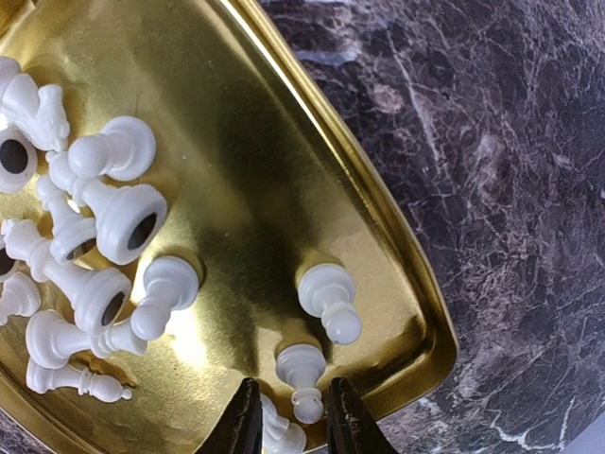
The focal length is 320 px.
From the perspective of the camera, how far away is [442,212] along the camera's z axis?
88 mm

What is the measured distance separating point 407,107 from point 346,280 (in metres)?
0.049

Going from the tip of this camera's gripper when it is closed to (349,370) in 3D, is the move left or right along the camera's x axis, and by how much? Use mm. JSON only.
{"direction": "right", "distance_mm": 18}

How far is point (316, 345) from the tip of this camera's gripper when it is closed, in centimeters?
1.7

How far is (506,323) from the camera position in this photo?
0.107 metres

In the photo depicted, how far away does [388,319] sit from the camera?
9.6 cm

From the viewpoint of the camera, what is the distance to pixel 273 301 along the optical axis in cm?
9.0

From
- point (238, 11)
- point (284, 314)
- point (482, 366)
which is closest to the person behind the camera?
point (238, 11)

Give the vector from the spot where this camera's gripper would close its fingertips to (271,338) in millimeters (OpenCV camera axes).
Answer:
(-7, -19, 0)

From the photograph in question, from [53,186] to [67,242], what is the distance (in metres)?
0.016

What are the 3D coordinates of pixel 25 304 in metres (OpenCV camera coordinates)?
(-0.088, 0.025, 0.079)

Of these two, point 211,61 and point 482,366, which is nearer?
point 211,61

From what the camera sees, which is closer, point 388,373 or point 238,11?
point 238,11

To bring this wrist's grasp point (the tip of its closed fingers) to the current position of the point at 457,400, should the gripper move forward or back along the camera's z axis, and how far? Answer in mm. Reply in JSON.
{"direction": "forward", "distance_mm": 27}

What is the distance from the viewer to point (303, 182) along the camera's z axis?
3.13 inches

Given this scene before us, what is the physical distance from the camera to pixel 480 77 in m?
0.075

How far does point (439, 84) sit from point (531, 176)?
0.046m

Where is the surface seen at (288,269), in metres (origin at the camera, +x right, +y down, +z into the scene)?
(-0.001, 0.011, 0.087)

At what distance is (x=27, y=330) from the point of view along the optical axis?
0.236ft

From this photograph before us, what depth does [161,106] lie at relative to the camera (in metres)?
0.070

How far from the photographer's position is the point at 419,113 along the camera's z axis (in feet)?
0.257

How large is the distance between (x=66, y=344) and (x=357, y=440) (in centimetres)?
8.5

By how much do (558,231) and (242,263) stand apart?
0.377ft

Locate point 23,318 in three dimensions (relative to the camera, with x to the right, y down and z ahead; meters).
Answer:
(-0.100, 0.033, 0.087)

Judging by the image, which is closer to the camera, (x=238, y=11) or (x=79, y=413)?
(x=238, y=11)

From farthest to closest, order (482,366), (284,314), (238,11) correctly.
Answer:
(482,366)
(284,314)
(238,11)

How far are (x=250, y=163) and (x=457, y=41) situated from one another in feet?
0.218
